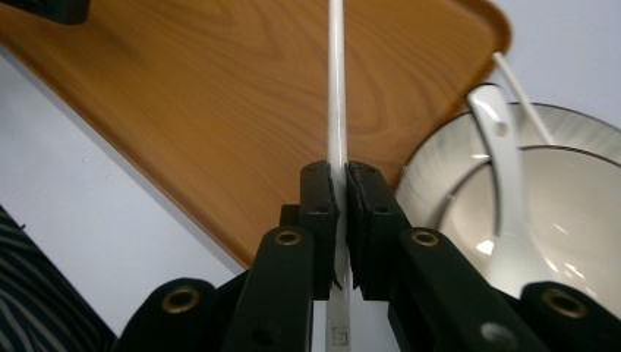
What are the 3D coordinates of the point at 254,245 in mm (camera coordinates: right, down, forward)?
(-34, 43, 195)

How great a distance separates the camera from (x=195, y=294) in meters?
0.059

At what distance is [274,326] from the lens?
48 mm

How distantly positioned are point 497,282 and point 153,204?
0.202 metres

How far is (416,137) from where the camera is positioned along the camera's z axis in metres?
0.218

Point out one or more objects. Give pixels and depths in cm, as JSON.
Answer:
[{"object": "white bowl", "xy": [577, 213], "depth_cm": 16.2}, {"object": "white spoon", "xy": [506, 191], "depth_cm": 13.8}, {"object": "long white chopstick", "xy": [336, 88], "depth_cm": 10.0}]

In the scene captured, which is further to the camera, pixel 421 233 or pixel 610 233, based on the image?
pixel 610 233

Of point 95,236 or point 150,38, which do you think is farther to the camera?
point 150,38

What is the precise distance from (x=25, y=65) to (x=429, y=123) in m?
0.293

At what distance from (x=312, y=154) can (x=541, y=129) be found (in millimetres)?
148

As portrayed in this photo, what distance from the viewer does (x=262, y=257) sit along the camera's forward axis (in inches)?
2.50

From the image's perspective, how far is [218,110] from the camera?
0.734 ft

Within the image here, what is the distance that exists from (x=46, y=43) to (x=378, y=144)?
260 mm

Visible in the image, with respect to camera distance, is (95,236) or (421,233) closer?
(421,233)

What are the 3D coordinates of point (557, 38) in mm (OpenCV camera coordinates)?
(196, -108, 250)

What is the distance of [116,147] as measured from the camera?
210mm

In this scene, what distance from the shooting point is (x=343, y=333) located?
0.289 ft

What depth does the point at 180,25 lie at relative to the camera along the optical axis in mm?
246
